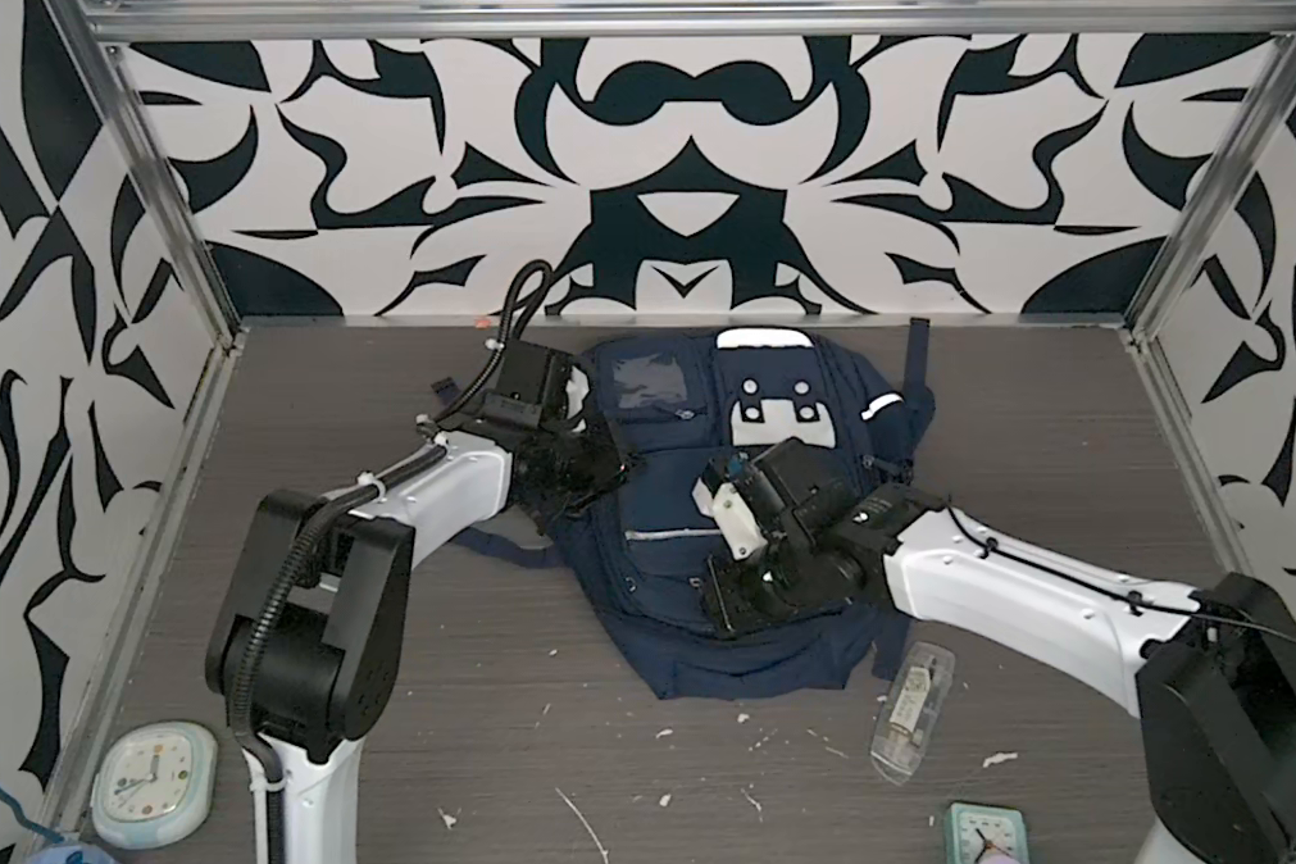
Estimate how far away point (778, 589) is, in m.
0.760
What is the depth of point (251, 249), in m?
1.204
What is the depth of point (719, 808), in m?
0.864
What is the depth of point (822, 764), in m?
0.891
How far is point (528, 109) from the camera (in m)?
1.058
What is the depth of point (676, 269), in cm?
123.8
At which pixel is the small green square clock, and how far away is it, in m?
(976, 831), 0.828 m
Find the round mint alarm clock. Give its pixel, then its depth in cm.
(160, 768), 85.3 cm
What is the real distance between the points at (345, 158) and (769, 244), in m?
0.511
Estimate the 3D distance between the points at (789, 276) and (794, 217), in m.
0.094
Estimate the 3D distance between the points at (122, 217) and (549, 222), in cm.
46.4
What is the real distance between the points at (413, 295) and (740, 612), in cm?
67.5
